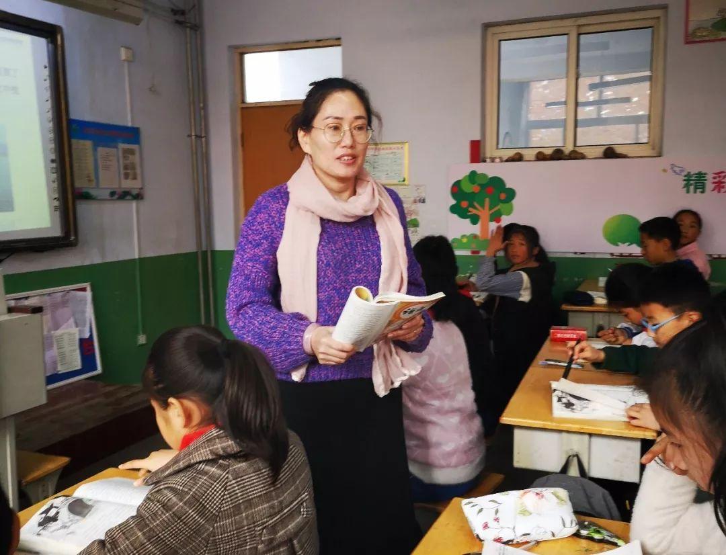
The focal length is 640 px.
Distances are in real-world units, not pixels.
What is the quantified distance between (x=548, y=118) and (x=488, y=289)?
1.73 m

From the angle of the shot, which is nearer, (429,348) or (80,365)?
(429,348)

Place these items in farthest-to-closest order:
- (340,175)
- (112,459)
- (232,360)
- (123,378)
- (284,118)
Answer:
(284,118), (123,378), (112,459), (340,175), (232,360)

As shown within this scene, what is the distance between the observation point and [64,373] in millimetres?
3818

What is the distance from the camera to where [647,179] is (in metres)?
4.39

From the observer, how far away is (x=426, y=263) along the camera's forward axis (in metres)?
2.45

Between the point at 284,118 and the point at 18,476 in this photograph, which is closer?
the point at 18,476

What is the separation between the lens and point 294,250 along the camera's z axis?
5.13 feet

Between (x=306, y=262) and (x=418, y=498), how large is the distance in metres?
1.19

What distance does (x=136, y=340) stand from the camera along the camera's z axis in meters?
4.53

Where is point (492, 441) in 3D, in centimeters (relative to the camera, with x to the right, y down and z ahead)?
(69, 88, 344)

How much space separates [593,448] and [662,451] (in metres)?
0.78

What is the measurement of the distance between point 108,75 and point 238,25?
1.36 meters

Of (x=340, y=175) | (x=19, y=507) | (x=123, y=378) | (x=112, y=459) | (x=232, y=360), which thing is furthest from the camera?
(x=123, y=378)

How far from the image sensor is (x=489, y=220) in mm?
4809

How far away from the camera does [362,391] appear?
64.8 inches

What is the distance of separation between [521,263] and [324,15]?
2.52m

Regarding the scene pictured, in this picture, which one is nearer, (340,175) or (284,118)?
(340,175)

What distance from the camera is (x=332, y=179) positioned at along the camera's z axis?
1642mm

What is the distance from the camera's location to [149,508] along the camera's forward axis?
108 cm

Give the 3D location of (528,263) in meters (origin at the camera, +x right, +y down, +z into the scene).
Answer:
(1.02, -0.09, 3.97)

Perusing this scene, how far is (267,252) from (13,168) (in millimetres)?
2612

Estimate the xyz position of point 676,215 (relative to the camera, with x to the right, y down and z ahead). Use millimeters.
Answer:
(2100, -416, 4297)
